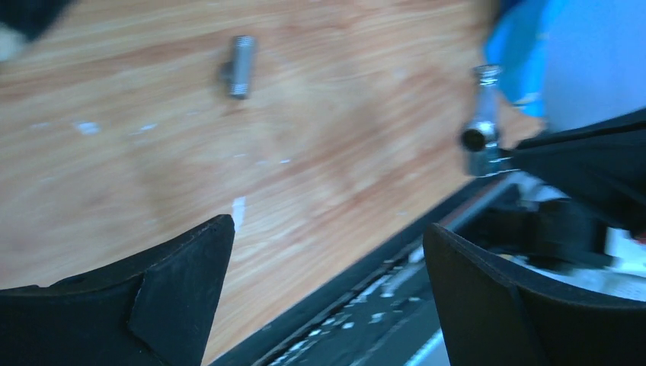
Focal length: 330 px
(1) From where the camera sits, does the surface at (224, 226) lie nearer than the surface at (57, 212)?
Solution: yes
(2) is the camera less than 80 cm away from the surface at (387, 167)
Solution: yes
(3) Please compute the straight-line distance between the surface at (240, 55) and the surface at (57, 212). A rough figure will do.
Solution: 19 cm
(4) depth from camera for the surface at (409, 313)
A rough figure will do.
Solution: 41 cm
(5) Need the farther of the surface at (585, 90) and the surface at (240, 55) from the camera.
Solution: the surface at (585, 90)
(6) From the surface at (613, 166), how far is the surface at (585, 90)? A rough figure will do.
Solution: 50 cm
